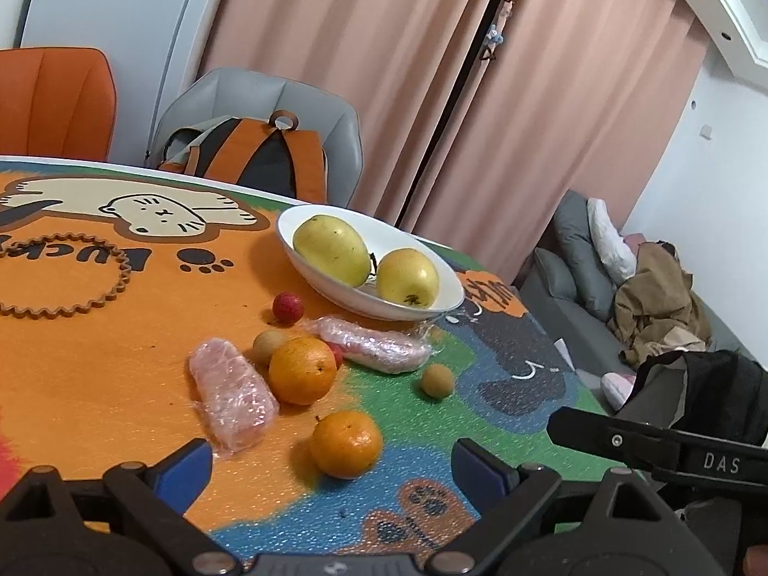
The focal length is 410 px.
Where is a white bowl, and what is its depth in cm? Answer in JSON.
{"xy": [381, 239], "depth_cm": 48.9}
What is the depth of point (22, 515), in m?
0.067
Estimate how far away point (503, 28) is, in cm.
121.4
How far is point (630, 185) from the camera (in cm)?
187.7
